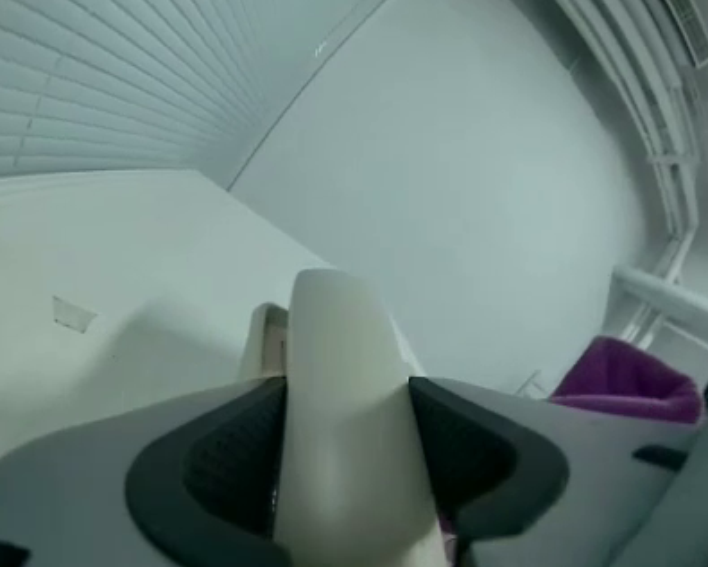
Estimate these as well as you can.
How far apart, point to point, are the point at (400, 31) and the point at (110, 298) (metres)? My estimate is 1.408 m.
Camera-wise, the point at (400, 31) or the point at (172, 304), which is closer? The point at (172, 304) is closer.
How far is it from the point at (323, 85) over to the point at (486, 273) (metres)? 1.350 m or so.
From the camera, how far is the point at (486, 273) (metres)? Close to 1.544 m.
